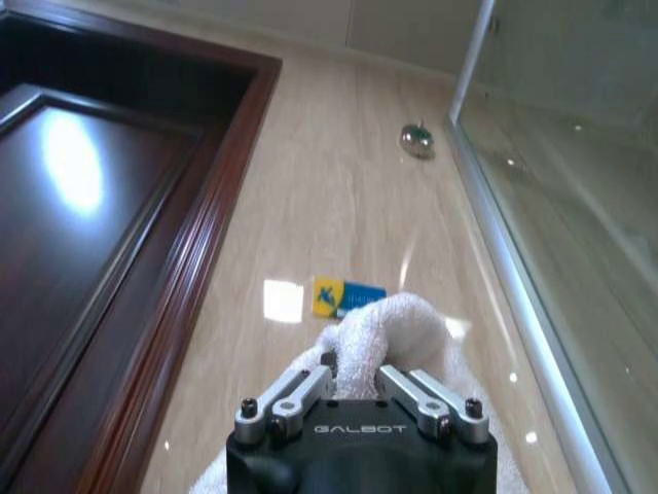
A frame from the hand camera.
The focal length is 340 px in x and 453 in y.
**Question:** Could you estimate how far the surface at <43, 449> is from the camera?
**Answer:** 43.6 centimeters.

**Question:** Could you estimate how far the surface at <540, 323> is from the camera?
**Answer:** 52.3 centimeters.

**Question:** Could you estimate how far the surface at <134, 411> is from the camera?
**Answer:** 37.1 centimeters.

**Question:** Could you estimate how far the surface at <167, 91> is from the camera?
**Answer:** 99.4 centimeters.

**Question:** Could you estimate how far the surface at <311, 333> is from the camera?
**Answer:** 48.7 centimeters.

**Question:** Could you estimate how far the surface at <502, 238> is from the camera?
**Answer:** 64.5 centimeters.

